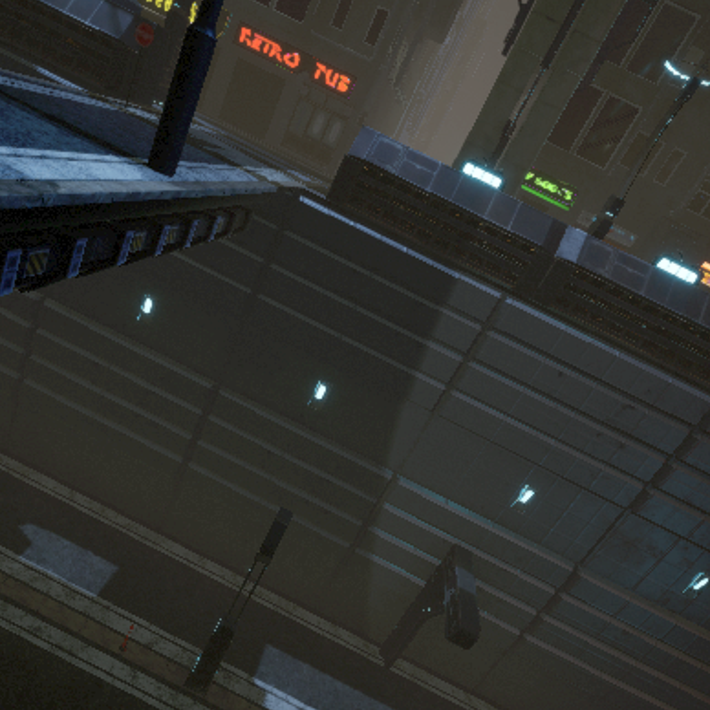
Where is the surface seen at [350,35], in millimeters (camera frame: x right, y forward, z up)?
(-358, 24882, 12575)

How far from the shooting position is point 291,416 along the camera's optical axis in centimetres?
1737

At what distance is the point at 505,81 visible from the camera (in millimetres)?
18384

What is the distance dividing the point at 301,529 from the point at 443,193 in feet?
35.1

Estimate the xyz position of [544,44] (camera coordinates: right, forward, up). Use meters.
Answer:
(5.17, 18.02, 8.55)

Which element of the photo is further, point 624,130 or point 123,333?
point 624,130

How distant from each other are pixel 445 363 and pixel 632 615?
377 inches

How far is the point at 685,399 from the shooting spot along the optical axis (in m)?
15.8

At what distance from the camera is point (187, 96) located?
8245 mm

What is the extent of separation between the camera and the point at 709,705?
59.4 ft

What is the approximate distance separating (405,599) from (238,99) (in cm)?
2133

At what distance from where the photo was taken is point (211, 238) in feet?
41.3

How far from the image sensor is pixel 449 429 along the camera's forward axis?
16.9 metres

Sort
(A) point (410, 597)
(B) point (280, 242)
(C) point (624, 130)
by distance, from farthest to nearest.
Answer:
(C) point (624, 130) → (A) point (410, 597) → (B) point (280, 242)

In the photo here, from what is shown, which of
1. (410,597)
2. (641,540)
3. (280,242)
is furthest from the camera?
(410,597)

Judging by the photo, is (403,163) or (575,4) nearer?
(403,163)

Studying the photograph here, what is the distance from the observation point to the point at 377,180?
1583 centimetres

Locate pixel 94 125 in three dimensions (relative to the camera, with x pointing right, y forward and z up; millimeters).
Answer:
(-4384, 9779, 3779)

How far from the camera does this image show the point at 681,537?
16.8m

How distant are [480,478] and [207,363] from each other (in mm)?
8714

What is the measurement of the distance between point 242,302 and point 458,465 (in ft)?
25.5

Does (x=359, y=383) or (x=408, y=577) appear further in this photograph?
(x=408, y=577)

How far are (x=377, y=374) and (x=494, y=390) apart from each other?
3173mm
